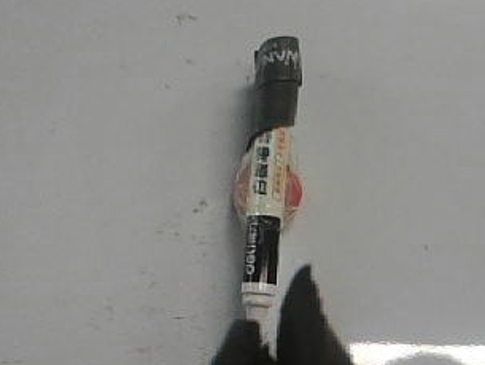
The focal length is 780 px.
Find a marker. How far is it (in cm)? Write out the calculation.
Position in the image: (279, 70)
Opposite edges: (268, 311), (272, 39)
Span in the image = sqrt((272 - 268)^2 + (311 - 39)^2) = 272 px
True span: about 11.7 cm
Depth = focal length * true span / span in the image = 780 * 11.7 / 272 = 33.6 cm
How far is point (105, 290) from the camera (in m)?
0.340
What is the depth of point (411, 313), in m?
0.339
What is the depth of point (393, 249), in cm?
34.5
